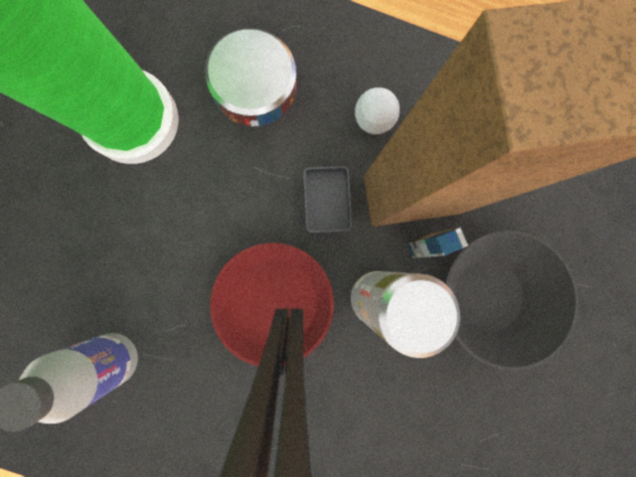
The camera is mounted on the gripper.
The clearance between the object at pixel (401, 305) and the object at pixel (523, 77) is 4.5 cm.
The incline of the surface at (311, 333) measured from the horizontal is 51°.
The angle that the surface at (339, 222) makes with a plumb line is 90°.
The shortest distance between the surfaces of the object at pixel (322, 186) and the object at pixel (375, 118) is 4.0 cm.
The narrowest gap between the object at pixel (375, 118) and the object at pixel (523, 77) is 3.6 cm.
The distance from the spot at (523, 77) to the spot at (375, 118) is 21.8 cm.
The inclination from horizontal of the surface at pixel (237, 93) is 0°.
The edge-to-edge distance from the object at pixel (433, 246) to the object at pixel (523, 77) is 1.7 cm.
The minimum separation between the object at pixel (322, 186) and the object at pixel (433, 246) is 5.9 cm.
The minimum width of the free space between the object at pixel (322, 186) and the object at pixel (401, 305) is 4.6 cm.
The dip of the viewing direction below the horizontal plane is 85°.
